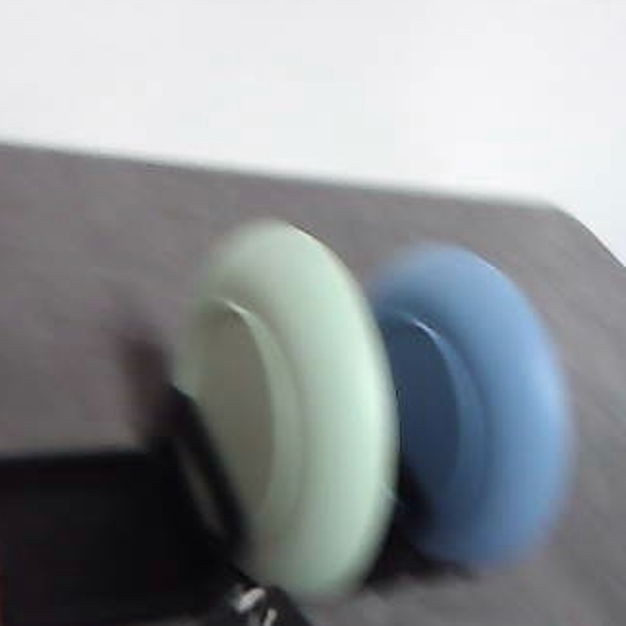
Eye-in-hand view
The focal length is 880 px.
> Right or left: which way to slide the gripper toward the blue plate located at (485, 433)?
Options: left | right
right
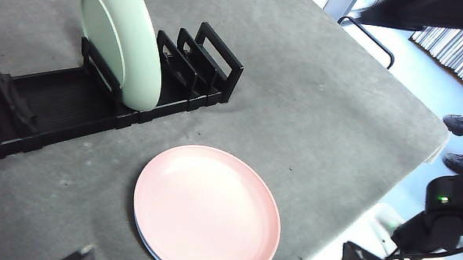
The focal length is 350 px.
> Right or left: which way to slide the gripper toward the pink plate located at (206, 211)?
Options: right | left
left
